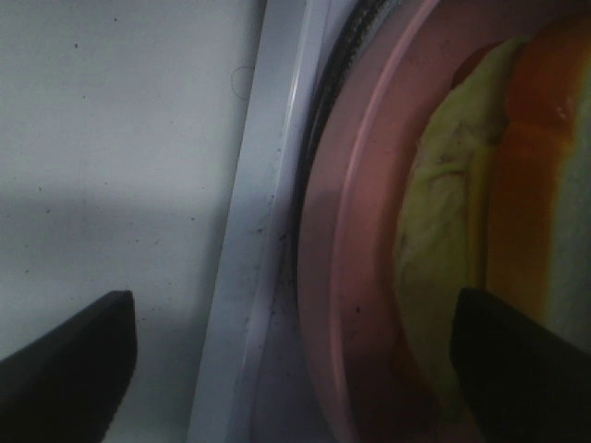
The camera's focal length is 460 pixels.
Distance, the surface at (60, 302) to the surface at (161, 35), in cm? I'd say 10.4 cm.
What's the distance between the surface at (572, 143) and the surface at (149, 341), in cm? Approximately 16.6 cm.
is the camera less than 30 cm away from the surface at (125, 36)
(yes/no) yes
Given the surface at (575, 403) and the surface at (572, 143), return the one closer to the camera. Looks like the surface at (575, 403).
Please report the distance between the lens and the surface at (471, 238). Use cm. The depth is 15.2 cm.
Estimate the distance between the camera and the surface at (60, 302). Use cm. 16.8 cm, roughly.
